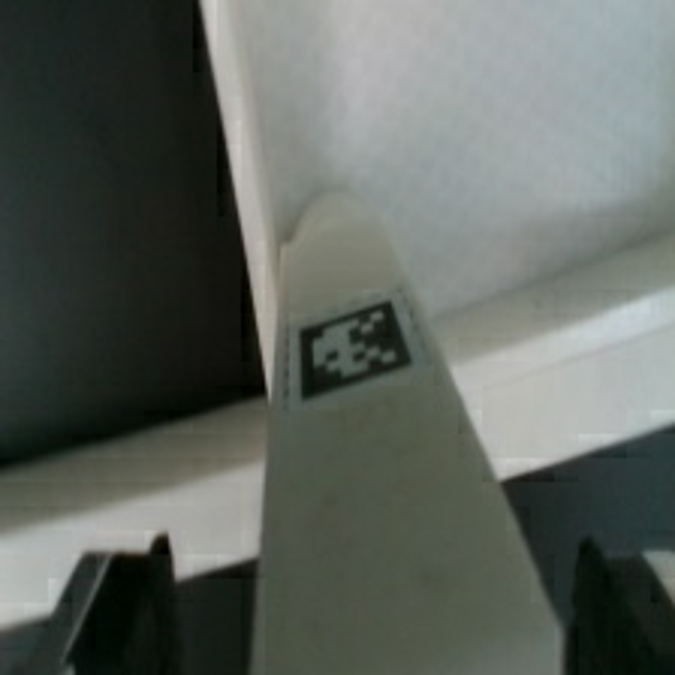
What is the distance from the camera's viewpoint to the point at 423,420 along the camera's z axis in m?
0.073

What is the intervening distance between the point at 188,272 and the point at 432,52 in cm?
9.5

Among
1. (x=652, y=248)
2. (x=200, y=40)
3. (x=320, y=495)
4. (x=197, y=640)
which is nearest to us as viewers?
(x=320, y=495)

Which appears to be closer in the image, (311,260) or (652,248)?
(311,260)

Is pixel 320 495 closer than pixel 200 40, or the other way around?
pixel 320 495

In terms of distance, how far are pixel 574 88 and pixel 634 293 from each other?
0.044 m

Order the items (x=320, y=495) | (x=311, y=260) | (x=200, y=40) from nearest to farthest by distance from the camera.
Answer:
(x=320, y=495)
(x=311, y=260)
(x=200, y=40)

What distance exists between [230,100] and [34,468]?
0.114 m

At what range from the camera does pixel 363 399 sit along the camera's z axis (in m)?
0.079

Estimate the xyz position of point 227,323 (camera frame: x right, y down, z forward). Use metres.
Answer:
(-0.042, -0.002, 0.174)

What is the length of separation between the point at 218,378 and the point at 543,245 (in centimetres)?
12.4

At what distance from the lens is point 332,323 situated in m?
0.101

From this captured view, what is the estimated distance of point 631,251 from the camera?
17.7 cm

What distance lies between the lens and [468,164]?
6.61 inches

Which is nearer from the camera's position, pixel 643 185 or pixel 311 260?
pixel 311 260

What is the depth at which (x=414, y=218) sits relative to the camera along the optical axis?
170mm

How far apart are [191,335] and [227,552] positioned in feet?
0.151

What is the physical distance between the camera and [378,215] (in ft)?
0.553

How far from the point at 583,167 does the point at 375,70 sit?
7.8 centimetres

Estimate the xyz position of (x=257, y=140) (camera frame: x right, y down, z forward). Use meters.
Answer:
(-0.027, -0.034, 0.151)

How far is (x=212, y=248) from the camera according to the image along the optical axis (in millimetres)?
169

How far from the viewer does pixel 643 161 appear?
0.565 ft

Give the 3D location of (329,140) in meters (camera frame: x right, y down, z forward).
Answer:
(-0.004, -0.037, 0.163)
